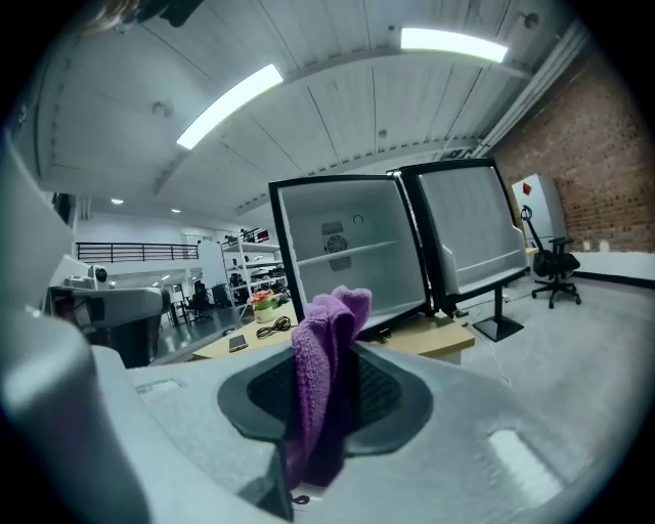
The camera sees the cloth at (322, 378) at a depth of 7.8 cm.
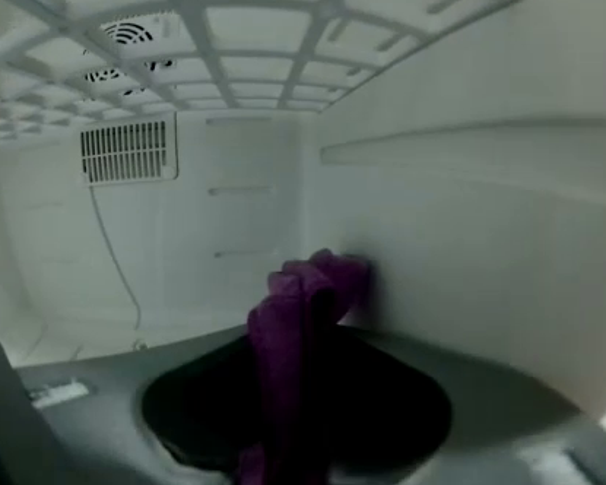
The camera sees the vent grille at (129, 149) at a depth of 15.1 cm.
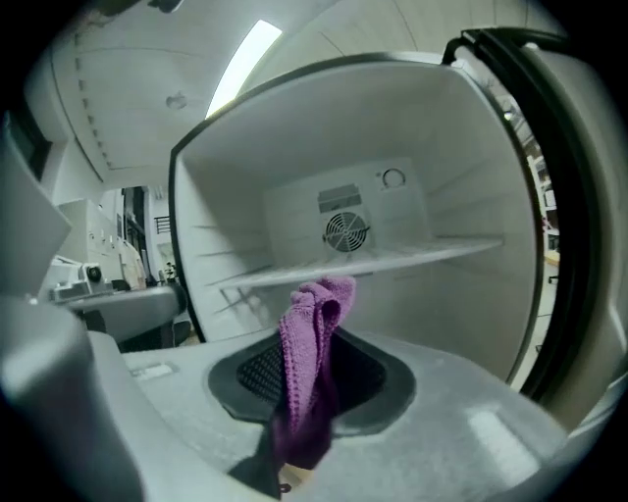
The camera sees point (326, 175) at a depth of 29.5 cm.
